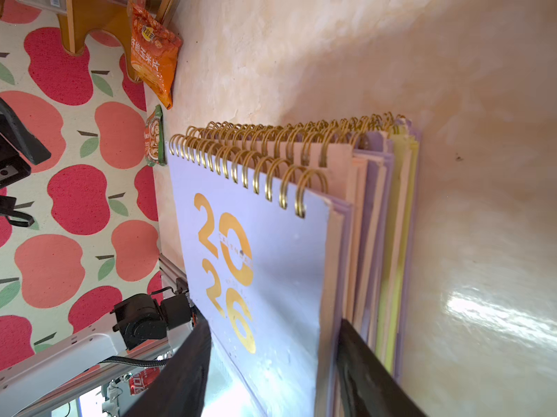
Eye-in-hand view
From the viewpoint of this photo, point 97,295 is 0.700 m away.
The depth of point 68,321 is 0.661 m.
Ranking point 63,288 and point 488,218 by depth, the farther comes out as point 63,288.
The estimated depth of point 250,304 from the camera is 0.148 m.
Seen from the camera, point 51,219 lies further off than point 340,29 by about 0.426 m.
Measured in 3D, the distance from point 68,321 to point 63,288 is 0.095 m.
